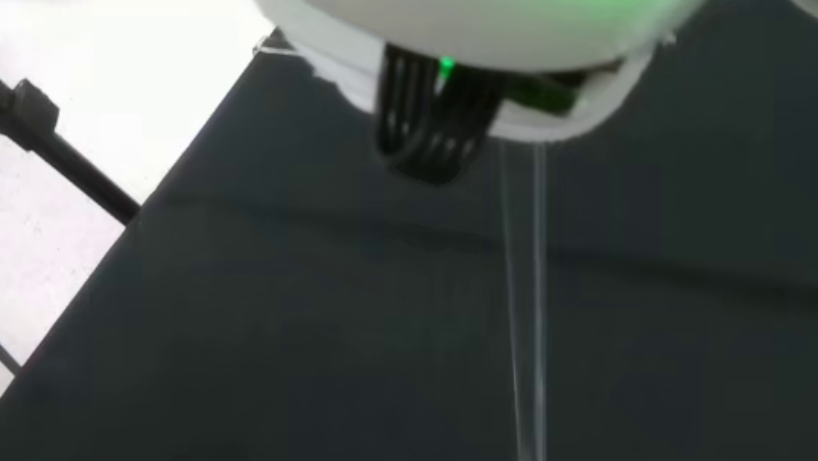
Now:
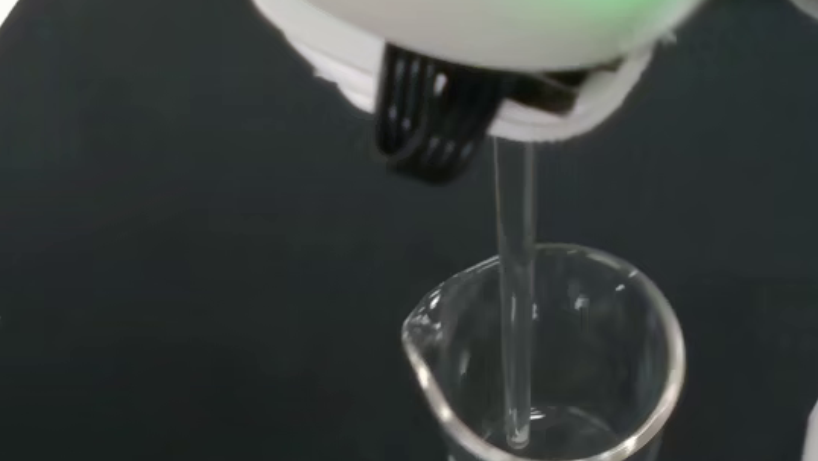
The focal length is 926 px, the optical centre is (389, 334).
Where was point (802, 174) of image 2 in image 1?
[714, 423]
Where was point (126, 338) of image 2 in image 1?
out of view
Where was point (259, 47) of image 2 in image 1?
[295, 302]
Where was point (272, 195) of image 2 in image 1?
[304, 424]
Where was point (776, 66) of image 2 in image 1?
[695, 334]
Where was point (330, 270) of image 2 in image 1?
out of view
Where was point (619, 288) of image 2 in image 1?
out of view
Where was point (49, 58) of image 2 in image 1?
[128, 305]
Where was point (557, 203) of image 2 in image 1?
[527, 438]
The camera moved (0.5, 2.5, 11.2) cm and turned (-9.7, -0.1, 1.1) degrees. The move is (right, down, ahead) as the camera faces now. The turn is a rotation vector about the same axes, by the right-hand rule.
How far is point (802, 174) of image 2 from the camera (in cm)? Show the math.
In image 1: (714, 423)
Lens distortion: small
With the camera's turn undone = (714, 423) rotated by (9.7, 0.1, -1.1) degrees = (716, 260)
Disparity in x = 716 - 802 = -86 px
Pixels from centre = 716 - 389 = 327 px
Depth = (focal length * move right - pixels from centre * move ahead) / disparity = (926 * 0.5 - 327 * 11.2) / (-86) = (463 - 3662.4) / (-86) = -3199.4 / (-86) = 37.2 cm
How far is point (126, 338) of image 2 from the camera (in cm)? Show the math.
In image 1: out of view, so can't triangulate
Depth: about 38.5 cm
